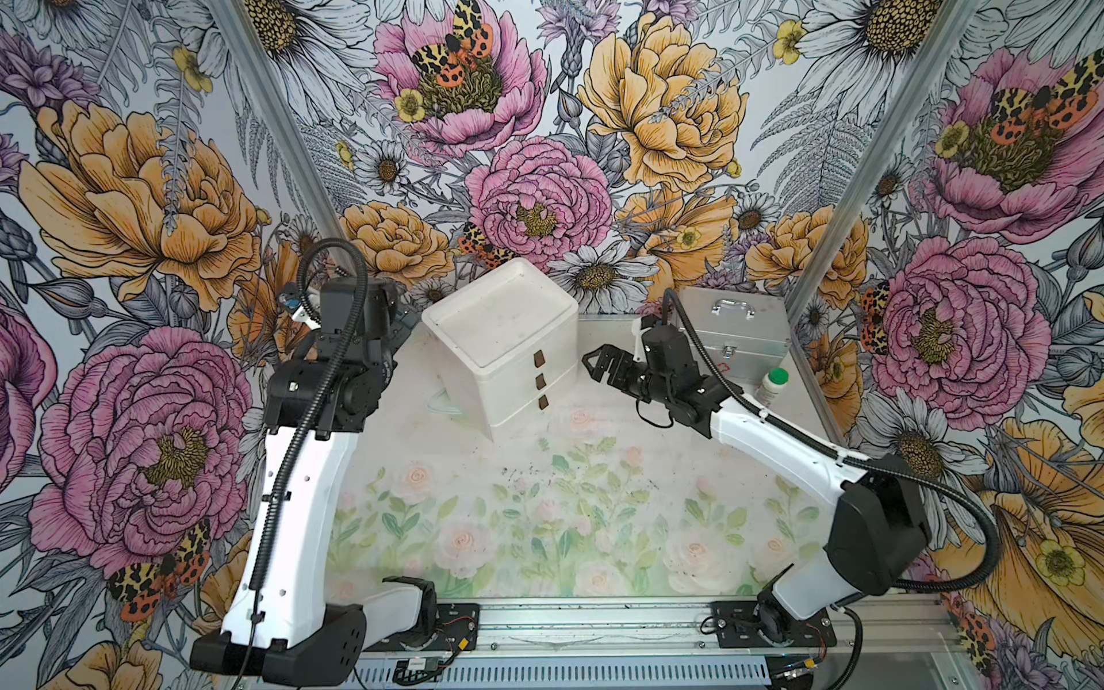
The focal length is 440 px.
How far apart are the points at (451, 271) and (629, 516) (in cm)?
75.2
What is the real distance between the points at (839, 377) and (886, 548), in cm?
73.4
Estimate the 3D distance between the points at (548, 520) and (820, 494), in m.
0.535
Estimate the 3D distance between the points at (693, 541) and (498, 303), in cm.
62.3
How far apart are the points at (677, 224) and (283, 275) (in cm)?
87.1
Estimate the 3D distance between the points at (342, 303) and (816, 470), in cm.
52.6
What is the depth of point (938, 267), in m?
0.786
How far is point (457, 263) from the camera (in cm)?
113.5
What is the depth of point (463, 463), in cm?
95.1
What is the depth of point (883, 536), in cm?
43.7
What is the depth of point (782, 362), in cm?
101.5
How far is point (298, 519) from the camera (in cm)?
37.8
